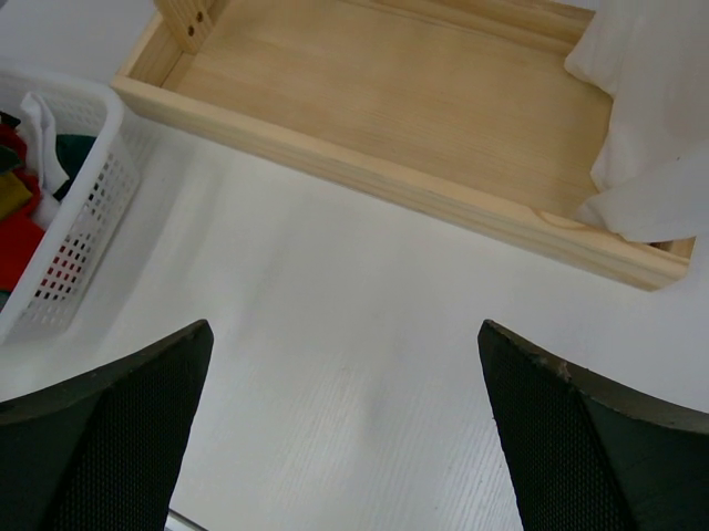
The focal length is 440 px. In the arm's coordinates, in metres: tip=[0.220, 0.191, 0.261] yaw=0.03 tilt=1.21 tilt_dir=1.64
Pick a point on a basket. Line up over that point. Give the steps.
Basket: pixel (40, 309)
Spot straight below the gripper: (378, 385)
Gap right in the image: about -0.285 m
Gap up in the image: about 0.061 m
Image right, in the arm's axes = (cos(yaw), sin(yaw)) = (cos(0.03), sin(0.03)) = (1.000, 0.030)
Image up, in the arm's axes = (-sin(yaw), cos(yaw)) = (-0.030, 1.000)
Move = gap right * image right + gap up * image up = -0.285 * (1.000, 0.030) + 0.061 * (-0.030, 1.000) = (-0.287, 0.052) m
Target = tip + move = (0.220, 0.191) + (-0.287, 0.052) = (-0.067, 0.243) m
Distance to move = sqrt((-0.287)^2 + 0.052^2) = 0.292 m
Lined up before the move (within 0.02 m)? 0.292 >= 0.02, so no
